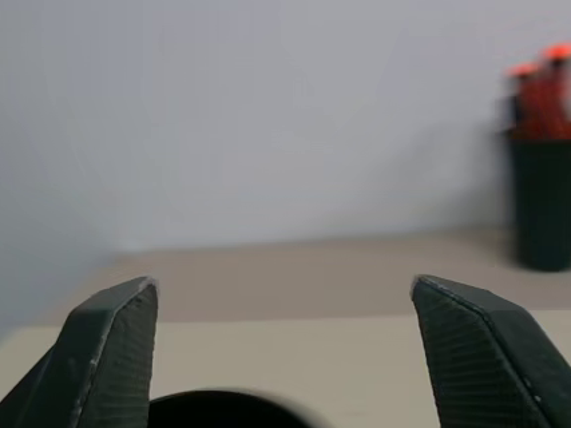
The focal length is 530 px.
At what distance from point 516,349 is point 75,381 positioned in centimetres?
5.6

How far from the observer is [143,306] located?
0.090 metres

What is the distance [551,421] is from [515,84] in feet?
1.596

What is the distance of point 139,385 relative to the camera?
0.082 meters

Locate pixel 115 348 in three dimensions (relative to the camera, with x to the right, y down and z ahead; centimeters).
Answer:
(-2.4, 1.9, 7.1)

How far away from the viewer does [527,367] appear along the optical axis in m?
0.067

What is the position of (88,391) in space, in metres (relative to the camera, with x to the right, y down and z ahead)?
(-0.024, 0.021, 0.060)

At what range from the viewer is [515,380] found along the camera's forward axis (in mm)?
66

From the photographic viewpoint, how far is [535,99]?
450 mm

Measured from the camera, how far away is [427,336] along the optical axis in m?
0.101

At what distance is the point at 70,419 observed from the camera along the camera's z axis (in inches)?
2.22

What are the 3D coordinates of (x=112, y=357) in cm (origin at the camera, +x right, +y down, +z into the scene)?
(-2.4, 2.0, 7.0)

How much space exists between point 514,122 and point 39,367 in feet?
1.533

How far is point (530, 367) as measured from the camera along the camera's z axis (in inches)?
2.65

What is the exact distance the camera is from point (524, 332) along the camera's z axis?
73 mm
